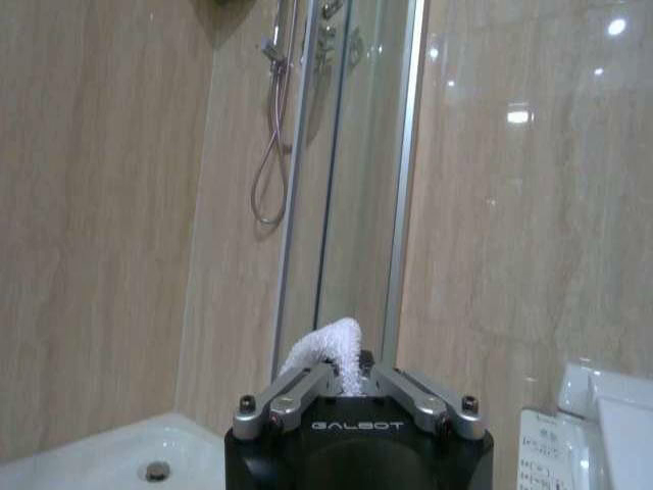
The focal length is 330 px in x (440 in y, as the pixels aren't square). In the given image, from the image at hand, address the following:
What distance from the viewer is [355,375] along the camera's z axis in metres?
0.17
